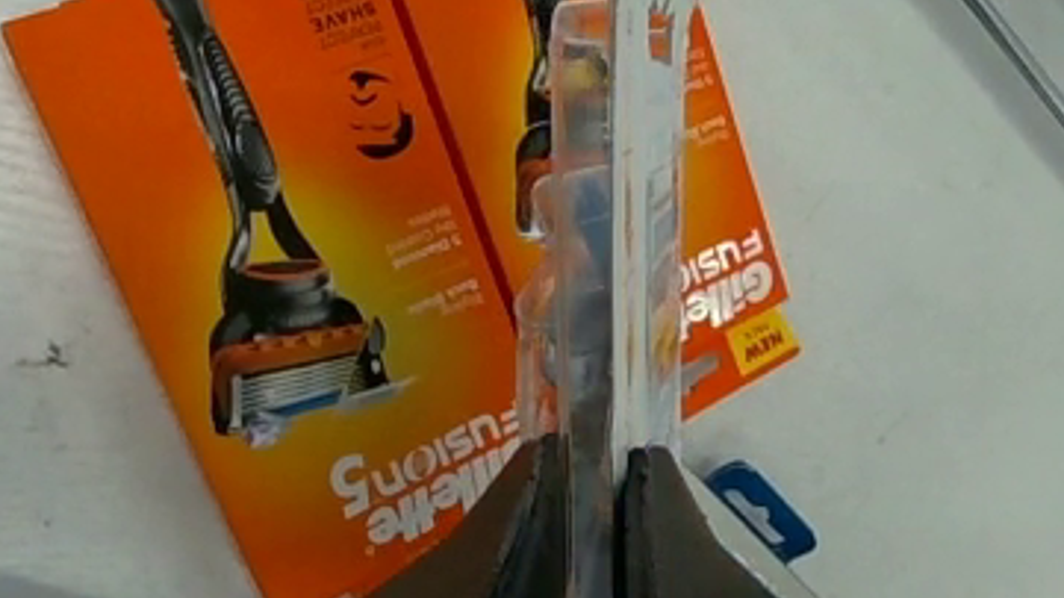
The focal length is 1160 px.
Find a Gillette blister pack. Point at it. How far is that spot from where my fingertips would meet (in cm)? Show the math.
Where the fingertips would meet: at (606, 462), depth ≈ 14.9 cm
Gillette blister pack: at (234, 110), depth ≈ 30.8 cm
Ahead = object depth - fingertip depth = 30.8 - 14.9 = 15.9 cm
Right of the fingertips ≈ -10.4 cm
Down from the fingertips ≈ -7.5 cm
Distance = √(ahead² + right² + down²) = √(15.9² + (-10.4)² + (-7.5)²) = 20.4 cm
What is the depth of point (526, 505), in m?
0.116
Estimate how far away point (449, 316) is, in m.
0.346
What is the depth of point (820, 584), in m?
0.467
